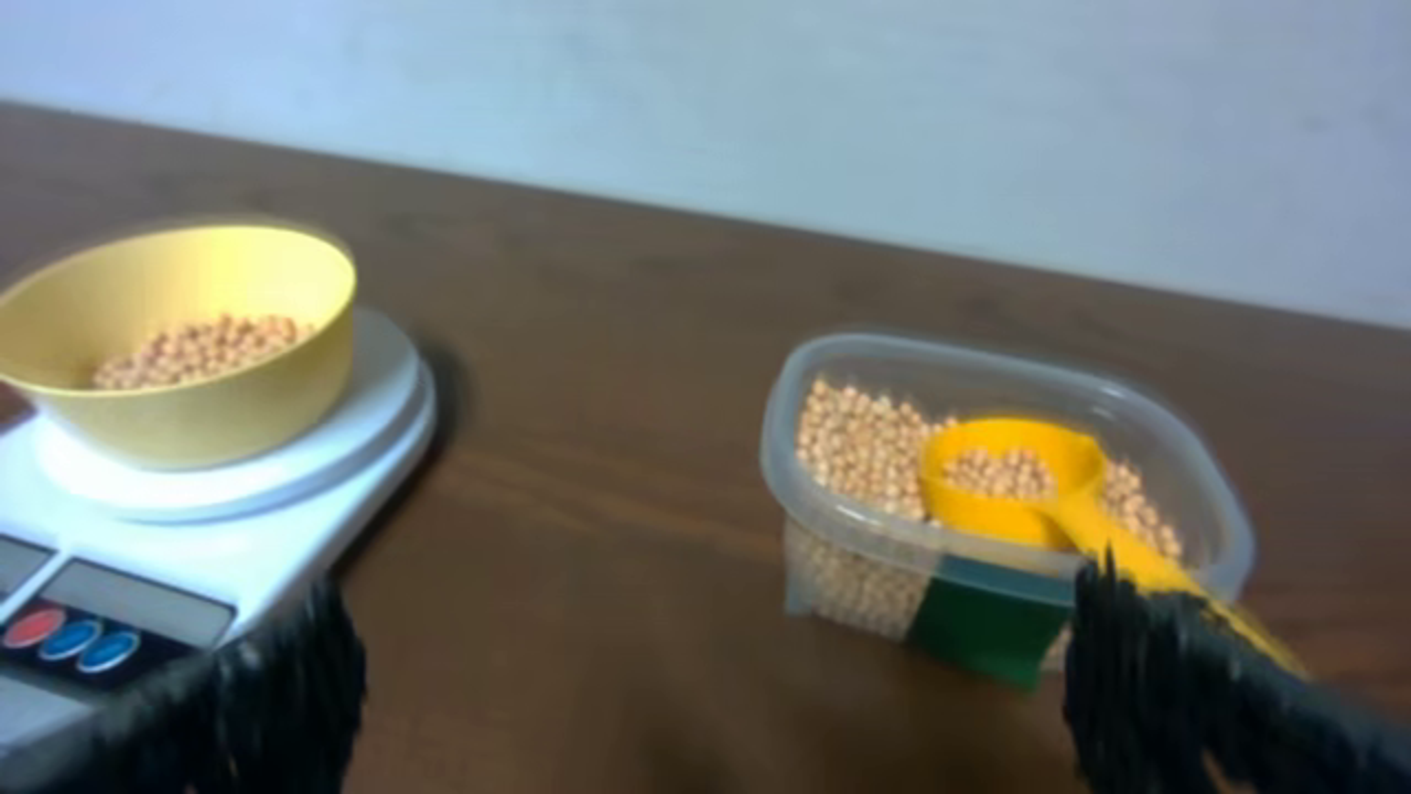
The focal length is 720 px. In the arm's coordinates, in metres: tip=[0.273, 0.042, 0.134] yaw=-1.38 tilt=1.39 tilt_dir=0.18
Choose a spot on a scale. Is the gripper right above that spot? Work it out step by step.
Scale: at (155, 559)
Spot straight below the gripper: below the picture
Offset right in the picture ≈ -0.183 m
Offset up in the picture ≈ 0.113 m
Picture right, in the arm's axes = (cos(yaw), sin(yaw)) = (cos(-1.38), sin(-1.38)) = (0.190, -0.982)
Picture up, in the arm's axes = (-sin(yaw), cos(yaw)) = (0.982, 0.190)
Move = offset right · picture right + offset up · picture up = -0.183 · (0.190, -0.982) + 0.113 · (0.982, 0.190) = (0.076, 0.201) m
Goal = tip + move = (0.273, 0.042) + (0.076, 0.201) = (0.349, 0.243) m
Distance to move = √(0.076² + 0.201²) = 0.215 m
Lined up (within 0.02 m)? 0.215 ≥ 0.02, so no
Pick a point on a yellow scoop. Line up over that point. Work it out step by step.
Yellow scoop: at (1061, 521)
Spot straight below the gripper: below the picture
Offset right in the picture ≈ 0.124 m
Offset up in the picture ≈ 0.109 m
Picture right, in the arm's axes = (cos(yaw), sin(yaw)) = (cos(-1.38), sin(-1.38)) = (0.190, -0.982)
Picture up, in the arm's axes = (-sin(yaw), cos(yaw)) = (0.982, 0.190)
Move = offset right · picture right + offset up · picture up = 0.124 · (0.190, -0.982) + 0.109 · (0.982, 0.190) = (0.131, -0.101) m
Goal = tip + move = (0.273, 0.042) + (0.131, -0.101) = (0.404, -0.059) m
Distance to move = √(0.131² + (-0.101)²) = 0.165 m
Lined up to begin with (within 0.02 m)? 0.165 ≥ 0.02, so no
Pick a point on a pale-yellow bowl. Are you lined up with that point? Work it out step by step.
Pale-yellow bowl: at (159, 279)
Spot straight below the gripper: below the picture
Offset right in the picture ≈ -0.222 m
Offset up in the picture ≈ 0.211 m
Picture right, in the arm's axes = (cos(yaw), sin(yaw)) = (cos(-1.38), sin(-1.38)) = (0.190, -0.982)
Picture up, in the arm's axes = (-sin(yaw), cos(yaw)) = (0.982, 0.190)
Move = offset right · picture right + offset up · picture up = -0.222 · (0.190, -0.982) + 0.211 · (0.982, 0.190) = (0.165, 0.258) m
Goal = tip + move = (0.273, 0.042) + (0.165, 0.258) = (0.438, 0.300) m
Distance to move = √(0.165² + 0.258²) = 0.306 m
Lined up (within 0.02 m)? 0.306 ≥ 0.02, so no
